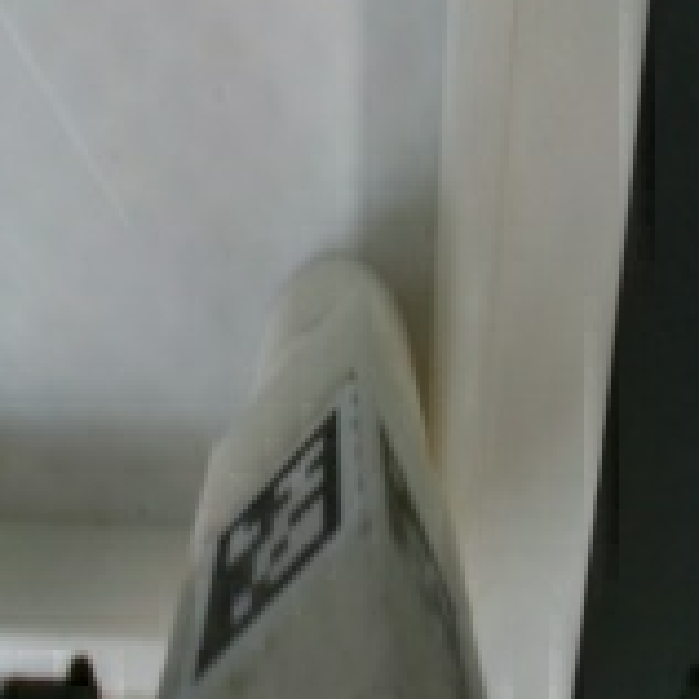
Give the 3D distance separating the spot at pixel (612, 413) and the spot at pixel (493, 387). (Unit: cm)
4.5 cm.
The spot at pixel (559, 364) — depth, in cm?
11.9 cm.
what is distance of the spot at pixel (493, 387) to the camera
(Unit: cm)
11.9 cm.
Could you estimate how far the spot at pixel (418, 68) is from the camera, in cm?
13.4 cm.
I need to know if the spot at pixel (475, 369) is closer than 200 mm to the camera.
Yes.
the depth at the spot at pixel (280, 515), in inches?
3.2 in.
